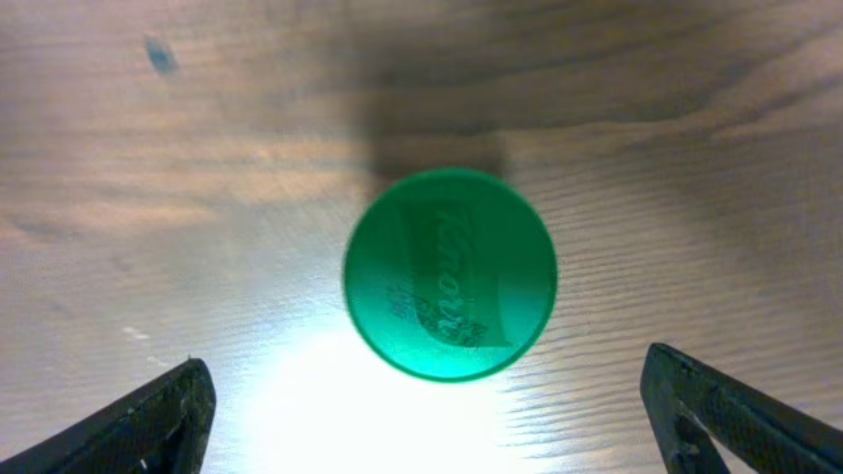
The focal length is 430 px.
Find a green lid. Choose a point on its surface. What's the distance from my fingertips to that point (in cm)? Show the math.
Where the fingertips would meet: pixel (416, 392), depth ≈ 9.5 cm
Green lid: pixel (452, 257), depth ≈ 12.5 cm
Ahead = object depth − fingertip depth = 12.5 − 9.5 = 3.0 cm
Right of the fingertips ≈ 1.0 cm
Down from the fingertips ≈ -2.8 cm
Total distance = √(ahead² + right² + down²) = √(3.0² + 1.0² + (-2.8)²) = 4.2 cm
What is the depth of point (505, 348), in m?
0.126
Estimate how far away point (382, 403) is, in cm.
21.3
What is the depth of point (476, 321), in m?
0.125
